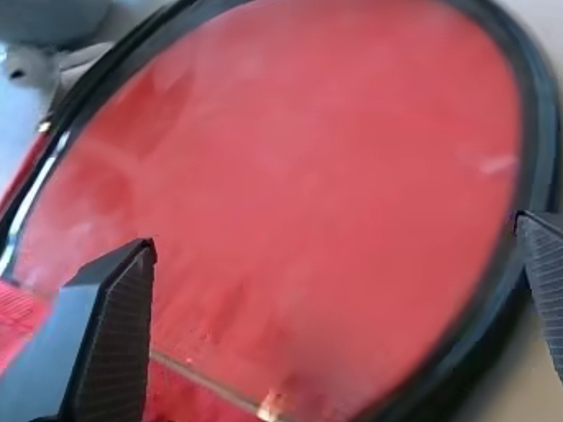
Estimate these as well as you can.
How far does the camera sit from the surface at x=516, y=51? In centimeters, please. 20.1 cm or so.
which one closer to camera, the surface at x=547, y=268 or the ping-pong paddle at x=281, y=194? The surface at x=547, y=268, it seems.
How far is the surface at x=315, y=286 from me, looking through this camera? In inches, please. Its depth is about 7.3 in.
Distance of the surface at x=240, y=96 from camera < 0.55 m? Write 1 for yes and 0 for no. 1
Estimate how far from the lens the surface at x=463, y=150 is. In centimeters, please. I'd say 19.2 cm.
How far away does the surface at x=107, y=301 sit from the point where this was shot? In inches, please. Maybe 4.0 in.
